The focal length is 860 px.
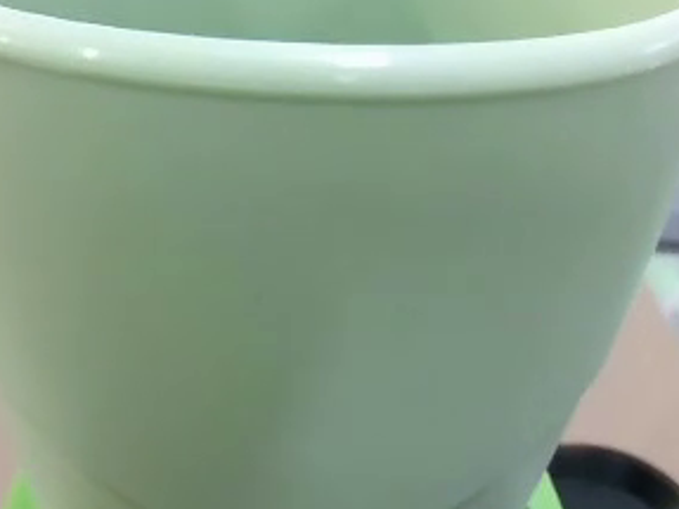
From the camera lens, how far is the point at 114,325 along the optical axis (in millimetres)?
62

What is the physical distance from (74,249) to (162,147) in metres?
0.011

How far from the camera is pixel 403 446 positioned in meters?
0.071

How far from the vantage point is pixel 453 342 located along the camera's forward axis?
0.211ft

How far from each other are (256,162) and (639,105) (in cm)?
2.7

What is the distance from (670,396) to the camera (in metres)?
0.458

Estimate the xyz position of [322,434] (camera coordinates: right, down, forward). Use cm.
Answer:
(-0.1, 1.4, 6.8)

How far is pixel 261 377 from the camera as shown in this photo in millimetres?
63

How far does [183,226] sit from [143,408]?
20 millimetres

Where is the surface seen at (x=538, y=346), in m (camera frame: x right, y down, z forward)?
(0.016, 0.008, 0.069)

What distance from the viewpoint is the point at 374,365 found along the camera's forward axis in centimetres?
6.4

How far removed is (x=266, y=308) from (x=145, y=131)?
1.5 centimetres

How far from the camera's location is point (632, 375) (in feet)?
1.537

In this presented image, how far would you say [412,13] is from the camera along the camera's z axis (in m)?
0.115

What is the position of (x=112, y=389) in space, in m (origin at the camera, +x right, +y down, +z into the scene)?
(-0.018, 0.011, 0.067)

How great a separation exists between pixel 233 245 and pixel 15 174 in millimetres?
16

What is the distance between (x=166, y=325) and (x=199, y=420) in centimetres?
1.0

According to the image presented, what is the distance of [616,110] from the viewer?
0.187 feet
